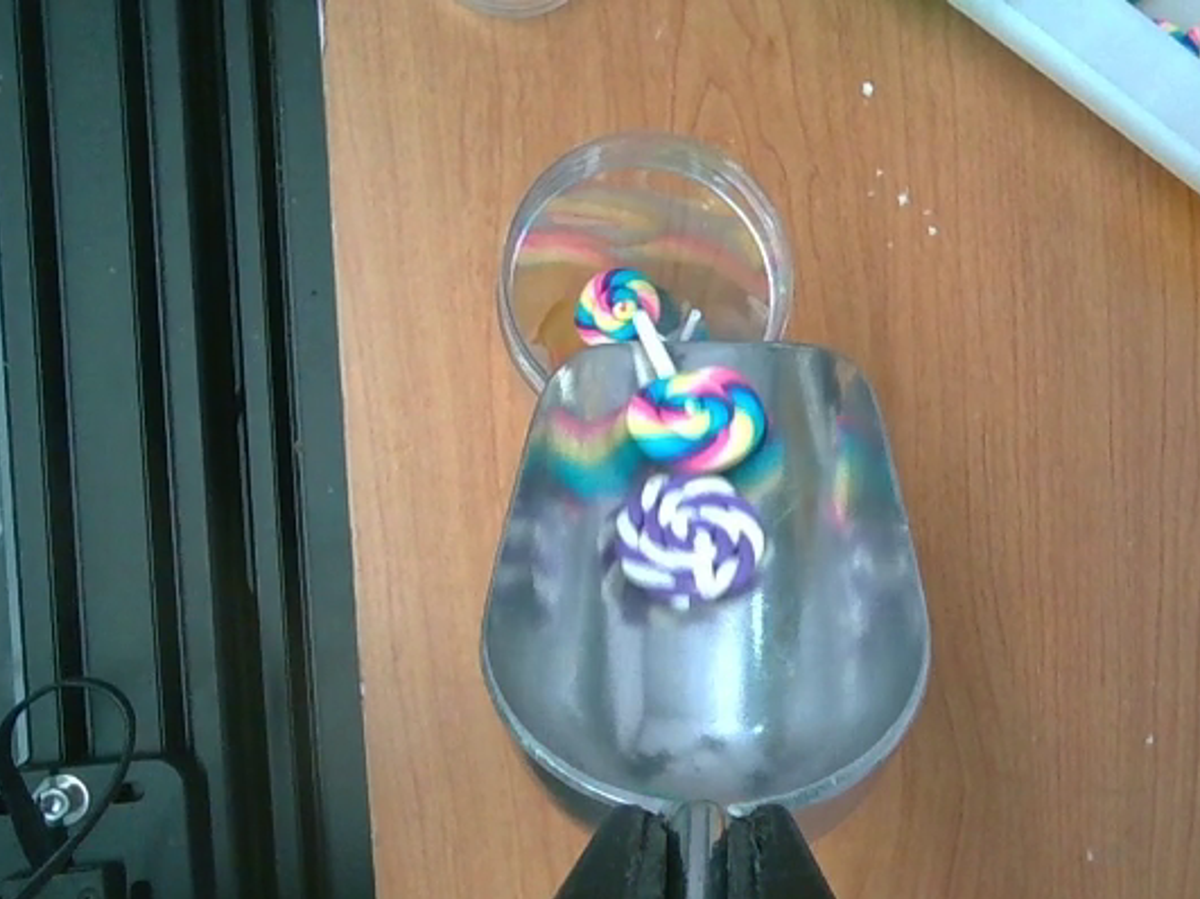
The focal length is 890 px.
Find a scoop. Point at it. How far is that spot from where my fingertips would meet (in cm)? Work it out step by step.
Where the fingertips would meet: at (702, 854), depth ≈ 9.5 cm
Scoop: at (708, 712), depth ≈ 10.7 cm
Forward = object depth - fingertip depth = 10.7 - 9.5 = 1.2 cm
Right of the fingertips ≈ 0.1 cm
Down from the fingertips ≈ -1.3 cm
Distance = √(forward² + right² + down²) = √(1.2² + 0.1² + (-1.3)²) = 1.8 cm
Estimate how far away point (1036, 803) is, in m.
0.321
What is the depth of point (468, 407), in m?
0.294
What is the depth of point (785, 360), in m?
0.141
